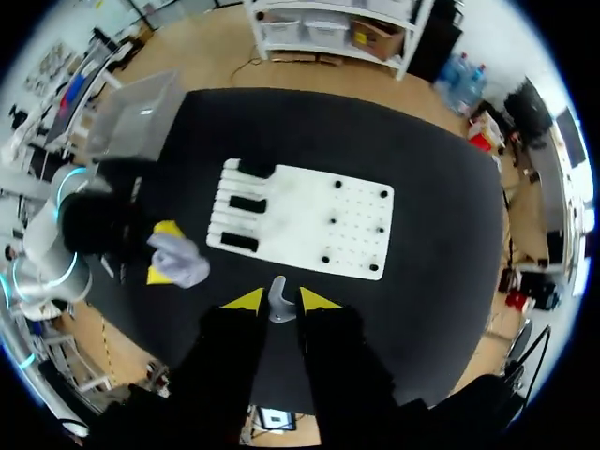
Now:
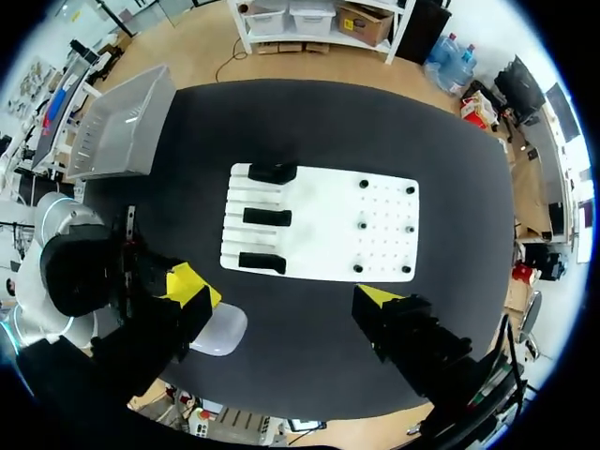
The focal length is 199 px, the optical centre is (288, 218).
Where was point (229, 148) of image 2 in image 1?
[226, 145]
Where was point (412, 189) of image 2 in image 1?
[386, 194]
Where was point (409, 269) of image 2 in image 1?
[376, 268]
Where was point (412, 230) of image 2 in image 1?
[381, 231]
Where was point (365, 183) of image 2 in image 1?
[339, 184]
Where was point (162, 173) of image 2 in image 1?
[167, 161]
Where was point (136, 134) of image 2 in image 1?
[148, 126]
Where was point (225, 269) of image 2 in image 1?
[209, 248]
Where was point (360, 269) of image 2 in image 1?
[327, 260]
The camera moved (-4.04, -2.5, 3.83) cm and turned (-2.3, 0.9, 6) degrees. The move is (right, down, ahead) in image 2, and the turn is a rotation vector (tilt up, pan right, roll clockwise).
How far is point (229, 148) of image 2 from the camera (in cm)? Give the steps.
In image 1: (226, 145)
Lens distortion: too large to triangulate
Estimated depth: about 30.3 cm
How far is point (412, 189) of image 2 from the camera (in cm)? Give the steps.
In image 1: (386, 194)
Lens distortion: too large to triangulate
Estimated depth: about 25.9 cm
